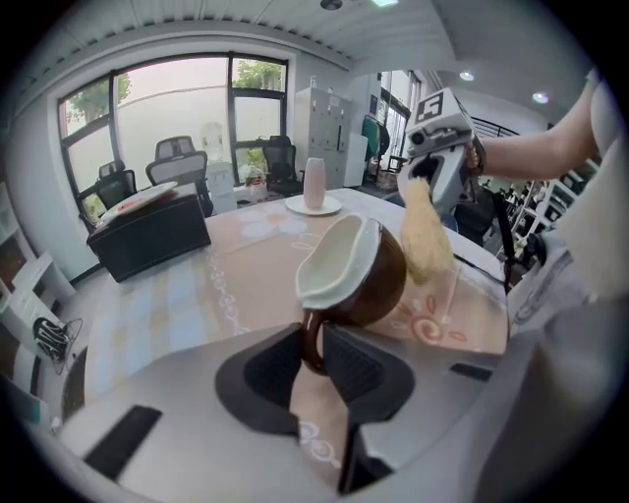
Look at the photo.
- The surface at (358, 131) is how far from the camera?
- About 2.15 m
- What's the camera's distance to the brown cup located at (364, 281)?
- About 0.09 m
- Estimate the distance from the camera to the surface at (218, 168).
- About 1.46 m
